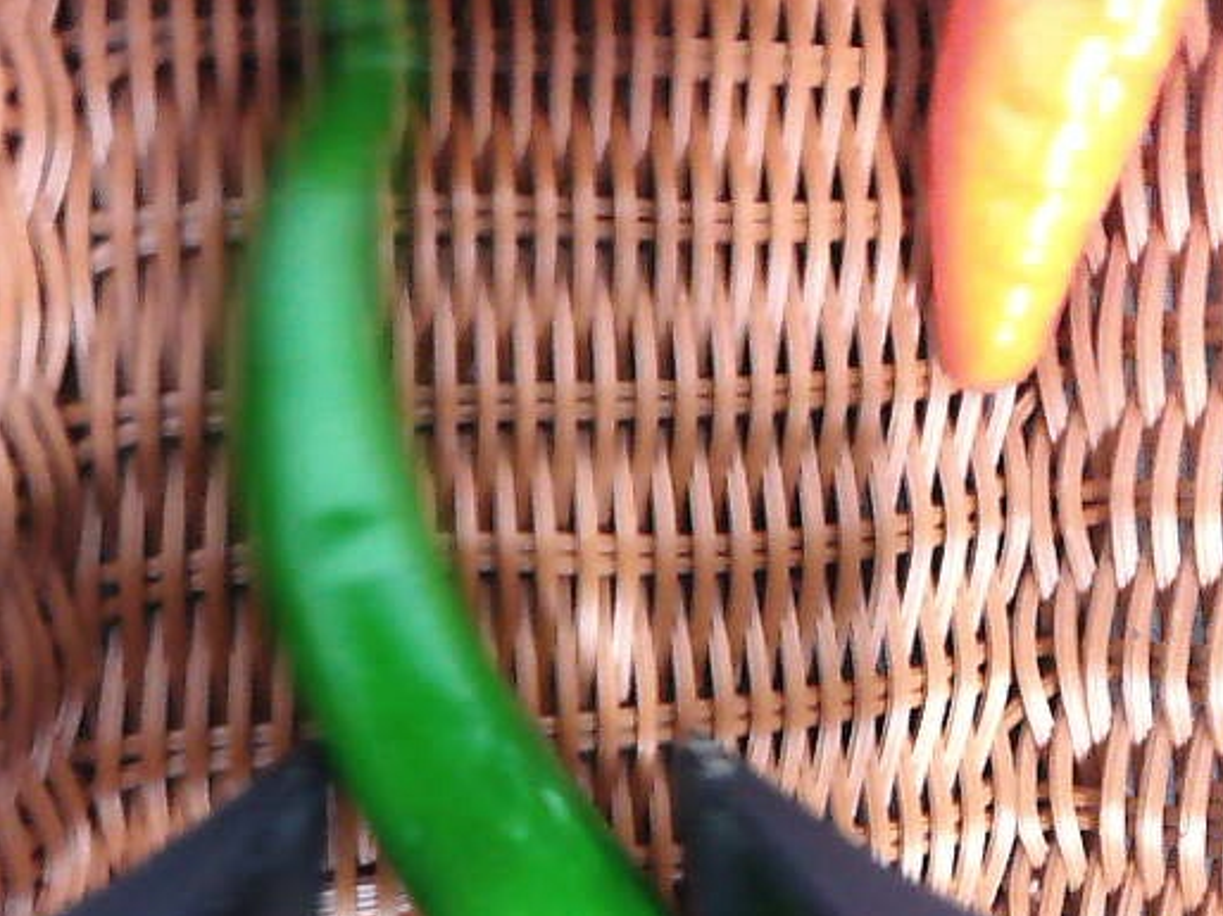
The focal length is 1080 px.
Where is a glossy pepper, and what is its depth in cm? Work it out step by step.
Location: (1052, 63)
Edge pixels: (930, 121), (1109, 193)
Size in the image = √((1109 - 930)² + (193 - 121)²) = 193 px
Physical size ≈ 2.3 cm
Depth = focal length × physical size / size in the image = 1080 × 2.3 / 193 = 12.9 cm
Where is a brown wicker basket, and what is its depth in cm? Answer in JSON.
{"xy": [957, 610], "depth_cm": 15.5}
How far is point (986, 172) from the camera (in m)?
0.135
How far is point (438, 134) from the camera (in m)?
0.143
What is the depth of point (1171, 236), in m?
0.140
